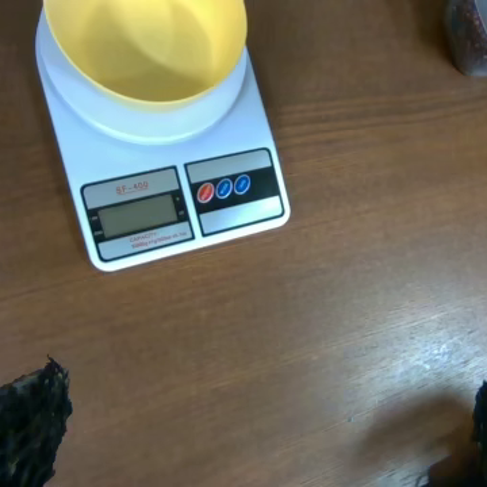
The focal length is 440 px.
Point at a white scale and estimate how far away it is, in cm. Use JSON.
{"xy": [175, 171], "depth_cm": 32.3}
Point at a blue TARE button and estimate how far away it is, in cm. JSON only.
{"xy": [226, 187], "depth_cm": 33.3}
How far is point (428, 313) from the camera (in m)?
0.40
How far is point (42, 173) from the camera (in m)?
0.32
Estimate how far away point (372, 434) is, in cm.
36.7
